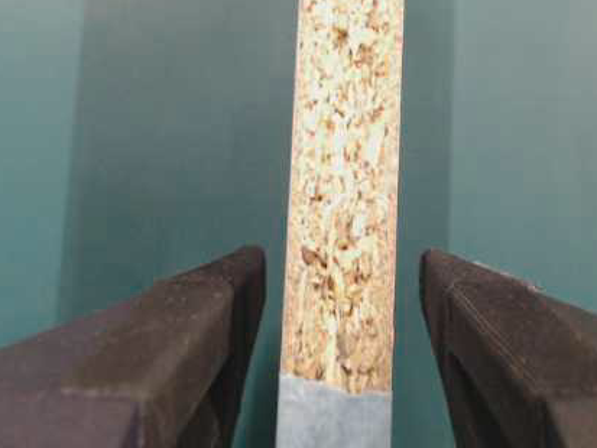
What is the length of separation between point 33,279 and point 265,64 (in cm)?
6.0

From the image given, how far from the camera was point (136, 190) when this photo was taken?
0.18m

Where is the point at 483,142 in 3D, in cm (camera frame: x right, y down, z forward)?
(3.7, -1.6, 18.1)

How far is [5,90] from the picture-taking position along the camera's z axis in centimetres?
17.9

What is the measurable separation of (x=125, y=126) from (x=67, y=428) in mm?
106

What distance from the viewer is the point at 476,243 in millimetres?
178

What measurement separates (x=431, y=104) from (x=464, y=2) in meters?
0.02

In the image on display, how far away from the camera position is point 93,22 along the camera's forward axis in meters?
0.18

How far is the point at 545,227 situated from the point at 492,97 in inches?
1.10

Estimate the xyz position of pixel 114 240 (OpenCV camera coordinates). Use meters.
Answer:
(-0.035, 0.003, 0.175)

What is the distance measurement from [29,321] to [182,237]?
32 mm

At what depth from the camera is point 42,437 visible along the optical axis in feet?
0.26

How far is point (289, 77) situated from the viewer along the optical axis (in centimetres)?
18.1

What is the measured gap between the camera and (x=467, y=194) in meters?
0.18

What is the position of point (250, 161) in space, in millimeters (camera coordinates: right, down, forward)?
(-9, -12, 178)

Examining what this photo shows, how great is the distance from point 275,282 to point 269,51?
0.150ft

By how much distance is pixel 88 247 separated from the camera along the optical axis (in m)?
0.17

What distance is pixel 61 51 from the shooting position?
0.18 metres
